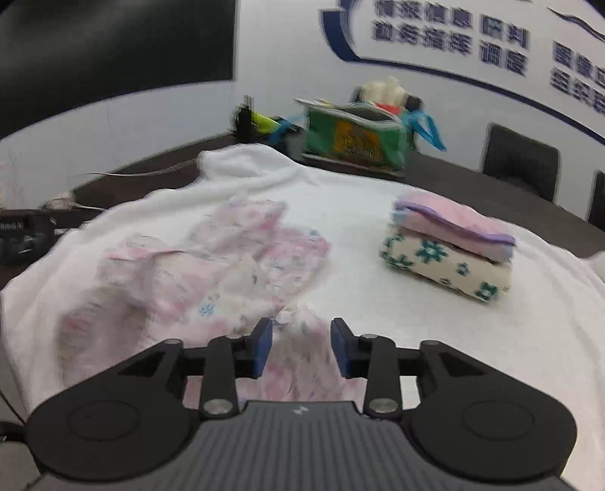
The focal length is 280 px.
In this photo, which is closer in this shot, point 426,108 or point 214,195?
point 214,195

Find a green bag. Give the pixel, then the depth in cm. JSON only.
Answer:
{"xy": [355, 136], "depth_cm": 63.4}

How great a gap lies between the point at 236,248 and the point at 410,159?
2.329 ft

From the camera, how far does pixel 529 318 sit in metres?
0.269

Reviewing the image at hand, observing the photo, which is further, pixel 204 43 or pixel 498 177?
pixel 204 43

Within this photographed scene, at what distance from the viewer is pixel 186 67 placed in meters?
1.734

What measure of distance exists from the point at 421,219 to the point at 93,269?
16.47 inches

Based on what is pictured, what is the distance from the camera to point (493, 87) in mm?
1605

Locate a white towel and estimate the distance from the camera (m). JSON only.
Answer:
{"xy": [378, 196], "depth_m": 0.517}

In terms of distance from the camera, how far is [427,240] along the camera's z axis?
0.303 metres

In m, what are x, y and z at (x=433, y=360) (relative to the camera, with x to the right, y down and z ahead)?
(0.039, 0.031, 0.074)

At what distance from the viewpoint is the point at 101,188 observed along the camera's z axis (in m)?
0.541

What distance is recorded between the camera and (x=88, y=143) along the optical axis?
52.51 inches

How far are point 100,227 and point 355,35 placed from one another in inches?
104.19

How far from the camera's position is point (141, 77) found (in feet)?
4.746

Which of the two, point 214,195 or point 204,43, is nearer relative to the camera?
point 214,195

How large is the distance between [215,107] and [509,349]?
103.26 inches

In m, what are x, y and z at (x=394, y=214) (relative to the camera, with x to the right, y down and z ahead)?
(0.106, -0.049, 0.309)

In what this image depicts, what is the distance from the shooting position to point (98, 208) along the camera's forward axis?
453mm

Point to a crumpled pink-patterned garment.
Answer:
(212, 260)
